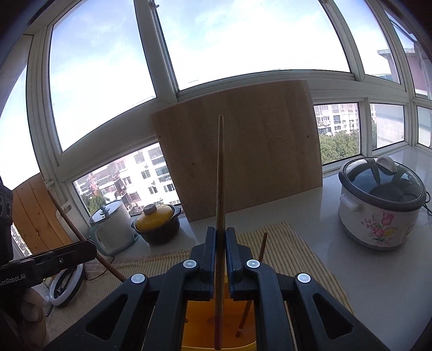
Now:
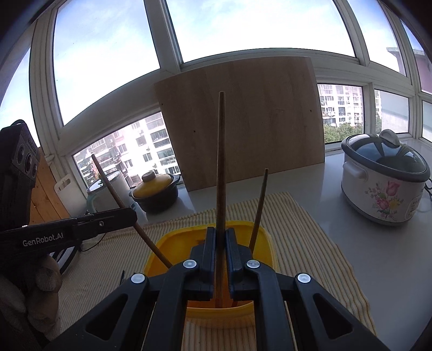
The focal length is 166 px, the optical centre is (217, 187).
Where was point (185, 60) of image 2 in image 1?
[181, 88]
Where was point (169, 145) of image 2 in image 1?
[168, 174]
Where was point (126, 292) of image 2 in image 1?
on the gripper
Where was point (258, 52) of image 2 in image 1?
[254, 77]
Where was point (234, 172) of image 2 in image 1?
[233, 202]
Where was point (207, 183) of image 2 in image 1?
[208, 212]
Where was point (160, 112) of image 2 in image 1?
[158, 143]
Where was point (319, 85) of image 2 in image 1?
[315, 107]
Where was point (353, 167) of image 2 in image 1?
[349, 200]
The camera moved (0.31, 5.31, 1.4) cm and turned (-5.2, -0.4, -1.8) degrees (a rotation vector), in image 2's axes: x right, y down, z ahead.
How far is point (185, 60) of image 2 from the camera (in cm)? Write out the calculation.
Same point in image 1: (181, 88)
Lens distortion: too large to triangulate
Depth ≈ 46.7 cm
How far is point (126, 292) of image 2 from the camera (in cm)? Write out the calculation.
Same point in image 1: it moves with the camera, so can't triangulate
Depth ≈ 5.5 cm
